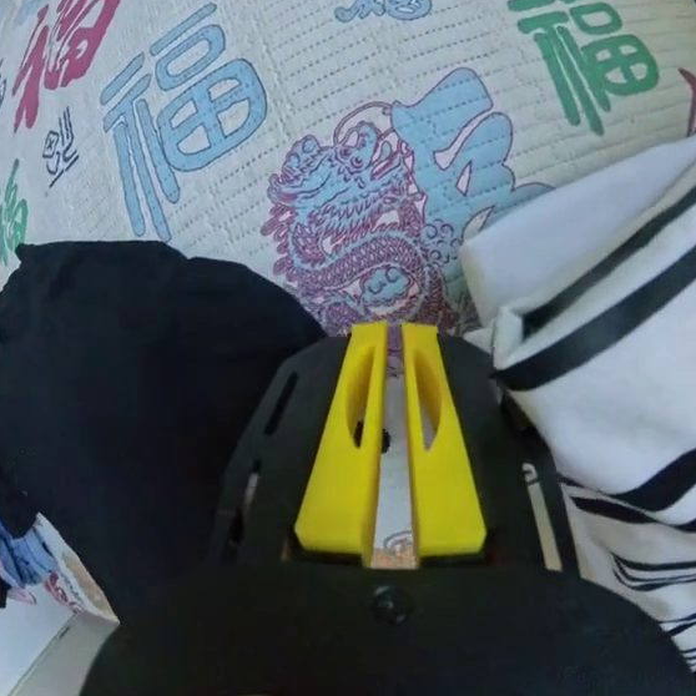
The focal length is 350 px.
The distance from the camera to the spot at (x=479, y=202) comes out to 198 mm.
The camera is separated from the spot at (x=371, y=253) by 220 mm.
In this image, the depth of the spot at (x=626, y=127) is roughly 162 mm.
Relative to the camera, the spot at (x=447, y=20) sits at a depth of 167 mm.
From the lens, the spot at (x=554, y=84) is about 166 mm away.
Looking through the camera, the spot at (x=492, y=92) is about 177 mm away.
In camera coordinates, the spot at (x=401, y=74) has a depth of 185 mm.
